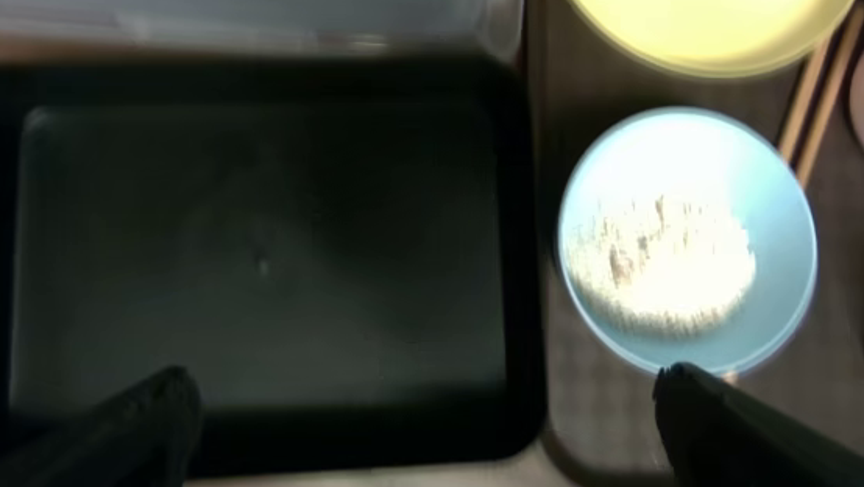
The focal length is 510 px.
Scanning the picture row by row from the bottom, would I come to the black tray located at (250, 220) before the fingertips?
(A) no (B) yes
A
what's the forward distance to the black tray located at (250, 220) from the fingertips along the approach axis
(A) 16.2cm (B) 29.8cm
A
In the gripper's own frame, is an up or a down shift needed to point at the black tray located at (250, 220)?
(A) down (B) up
A
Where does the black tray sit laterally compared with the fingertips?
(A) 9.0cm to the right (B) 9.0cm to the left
B
